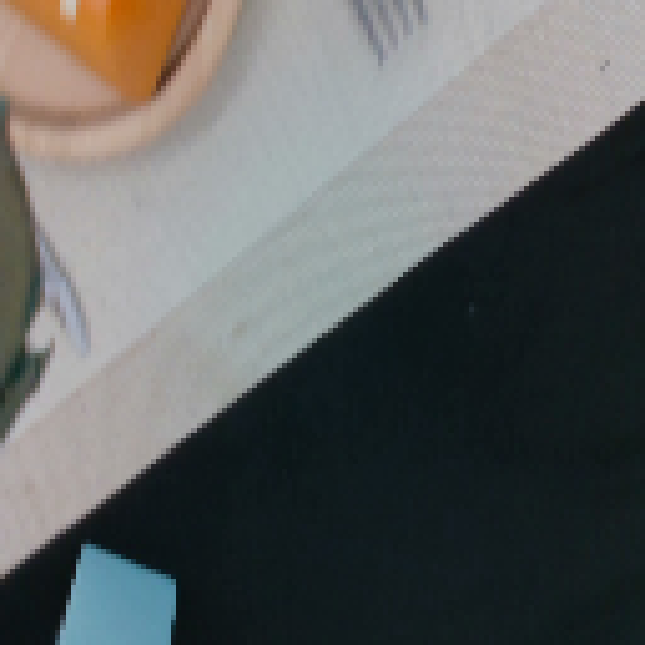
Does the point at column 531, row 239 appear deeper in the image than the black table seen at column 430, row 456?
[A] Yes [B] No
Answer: [B] No
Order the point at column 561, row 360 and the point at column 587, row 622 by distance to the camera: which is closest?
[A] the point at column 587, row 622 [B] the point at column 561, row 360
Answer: [B] the point at column 561, row 360
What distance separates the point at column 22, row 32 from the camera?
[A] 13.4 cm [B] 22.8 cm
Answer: [B] 22.8 cm
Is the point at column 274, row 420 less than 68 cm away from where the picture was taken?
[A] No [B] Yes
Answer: [B] Yes
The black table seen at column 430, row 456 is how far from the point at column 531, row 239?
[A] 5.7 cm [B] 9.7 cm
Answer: [B] 9.7 cm
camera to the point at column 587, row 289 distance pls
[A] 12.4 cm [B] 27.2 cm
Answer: [B] 27.2 cm
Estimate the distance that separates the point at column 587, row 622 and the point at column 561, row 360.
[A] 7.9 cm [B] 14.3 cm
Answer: [B] 14.3 cm
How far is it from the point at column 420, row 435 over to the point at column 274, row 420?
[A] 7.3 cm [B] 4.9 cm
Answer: [A] 7.3 cm
